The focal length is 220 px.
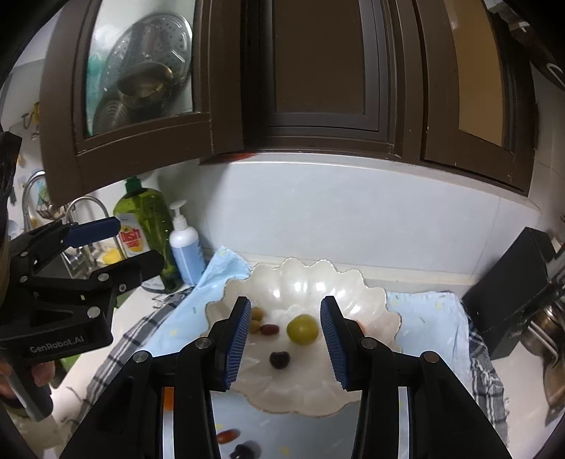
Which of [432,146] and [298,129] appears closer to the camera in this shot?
[432,146]

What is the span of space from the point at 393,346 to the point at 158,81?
1.818 feet

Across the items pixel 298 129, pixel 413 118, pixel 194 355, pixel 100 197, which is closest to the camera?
pixel 194 355

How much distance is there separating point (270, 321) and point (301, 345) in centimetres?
7.4

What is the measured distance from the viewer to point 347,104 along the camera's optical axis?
39.1 cm

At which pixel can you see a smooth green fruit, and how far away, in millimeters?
(302,329), 298 millimeters

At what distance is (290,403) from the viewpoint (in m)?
0.20

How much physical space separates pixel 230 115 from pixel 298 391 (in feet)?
1.40

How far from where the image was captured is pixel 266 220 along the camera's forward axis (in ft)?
1.31

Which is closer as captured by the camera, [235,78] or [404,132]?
[235,78]

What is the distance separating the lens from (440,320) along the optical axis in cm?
31.4

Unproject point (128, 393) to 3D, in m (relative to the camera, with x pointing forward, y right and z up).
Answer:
(0.046, -0.054, -0.051)

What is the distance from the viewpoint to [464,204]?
0.961 feet

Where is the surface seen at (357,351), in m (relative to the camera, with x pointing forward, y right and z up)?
(0.074, 0.028, -0.042)

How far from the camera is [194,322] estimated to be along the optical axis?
35.8 cm

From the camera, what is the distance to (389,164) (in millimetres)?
334

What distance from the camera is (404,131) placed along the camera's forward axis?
1.050 ft

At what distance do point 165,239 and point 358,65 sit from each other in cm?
55.0
